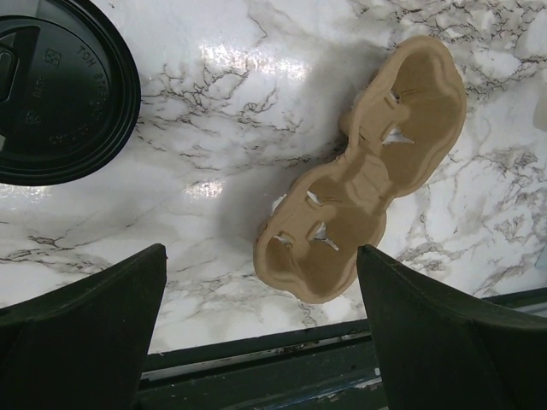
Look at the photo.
To center the gripper on the brown pulp cup carrier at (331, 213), go left or right? Return JSON. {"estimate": "right"}
How far left or right should I steer the arm to line up with the black lid? Give it in millimeters. Roughly is fine. Return JSON. Positive means right. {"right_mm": -95}
How far to go forward till I'm level with the black lid? Give it in millimeters. Roughly is fine. Return JSON. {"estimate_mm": 70}
Measured only along the gripper's pointing direction, how far away from the fingertips is the brown pulp cup carrier? Give it in millimeters. Roughly is fine. Return JSON. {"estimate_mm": 106}
